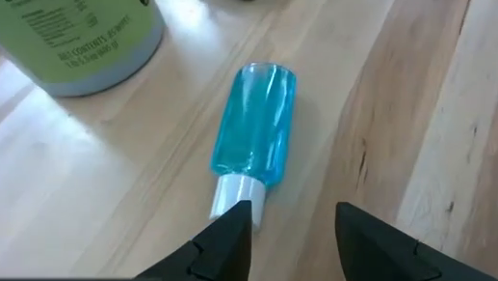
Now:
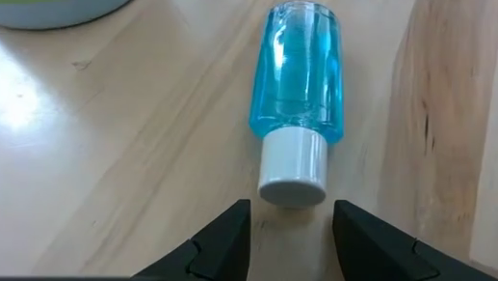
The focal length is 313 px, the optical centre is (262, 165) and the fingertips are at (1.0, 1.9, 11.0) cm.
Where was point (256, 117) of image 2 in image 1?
[215, 164]
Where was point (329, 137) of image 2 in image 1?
[269, 180]
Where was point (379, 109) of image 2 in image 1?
[323, 148]
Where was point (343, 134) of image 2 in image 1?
[282, 176]
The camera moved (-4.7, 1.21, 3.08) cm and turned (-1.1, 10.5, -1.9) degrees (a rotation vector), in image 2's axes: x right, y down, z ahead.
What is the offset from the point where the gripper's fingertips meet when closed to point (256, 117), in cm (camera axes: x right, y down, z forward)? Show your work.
Match in image 1: (215, 164)
Lens distortion: small
Without the rotation = (215, 164) rotated by (1.1, -10.5, 1.9) degrees = (154, 155)
Shift in x = 154 - 256 = -102 px
Pixels from centre = 154 - 262 = -108 px
Depth = (focal length × move right - pixels from centre × move ahead) / shift = (313 × (-4.7) - (-108) × 3.08) / (-102) = (-1471.1 - (-332.64)) / (-102) = -1138.46 / (-102) = 11.2 cm
Right of the camera = (x - centre x) × depth / focal length = (256 - 262) × 11.2 / 313 = -0.2 cm
Down from the camera = (y - centre y) × depth / focal length = (117 - 165) × 11.2 / 313 = -1.7 cm
From the fingertips = (right, down, depth) - fingertips = (-0.2, -1.7, 11.2) - (1.0, 1.9, 11.0) = (-1.2, -3.6, 0.2) cm
Between the fingers? no
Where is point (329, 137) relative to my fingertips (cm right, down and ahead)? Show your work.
Match in image 1: (269, 180)
Lens distortion: small
Without the rotation = (269, 180) rotated by (1.1, -10.5, 1.9) degrees = (211, 173)
Shift in x = 211 - 329 = -118 px
Pixels from centre = 211 - 262 = -51 px
Depth = (focal length × move right - pixels from centre × move ahead) / shift = (313 × (-4.7) - (-51) × 3.08) / (-118) = (-1471.1 - (-157.08)) / (-118) = -1314.02 / (-118) = 11.1 cm
Right of the camera = (x - centre x) × depth / focal length = (329 - 262) × 11.1 / 313 = 2.4 cm
Down from the camera = (y - centre y) × depth / focal length = (137 - 165) × 11.1 / 313 = -1.0 cm
From the fingertips = (right, down, depth) - fingertips = (2.4, -1.0, 11.1) - (1.0, 1.9, 11.0) = (1.4, -2.9, 0.1) cm
Between the fingers? no
